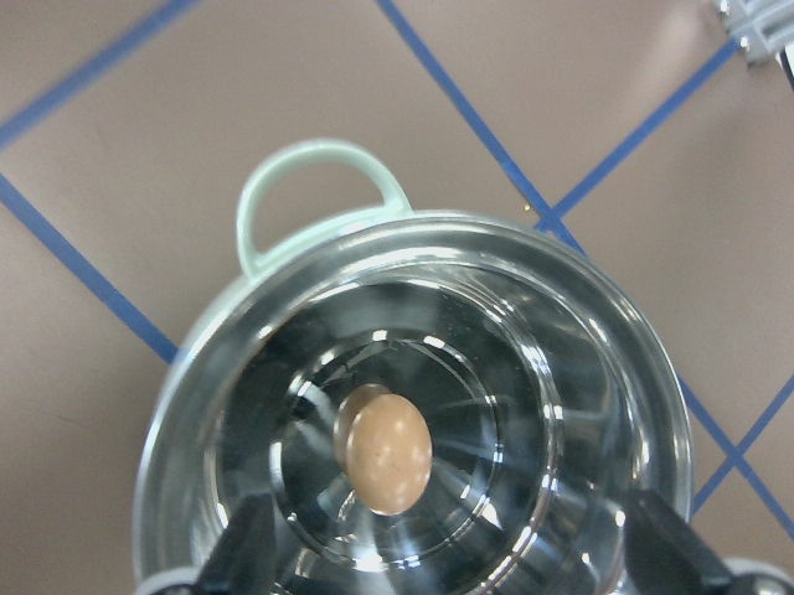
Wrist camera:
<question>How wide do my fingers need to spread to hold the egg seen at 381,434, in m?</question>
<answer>0.048 m.</answer>
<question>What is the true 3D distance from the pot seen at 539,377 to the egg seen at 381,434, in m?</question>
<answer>0.099 m.</answer>
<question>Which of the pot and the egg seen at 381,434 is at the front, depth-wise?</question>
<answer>The egg.</answer>
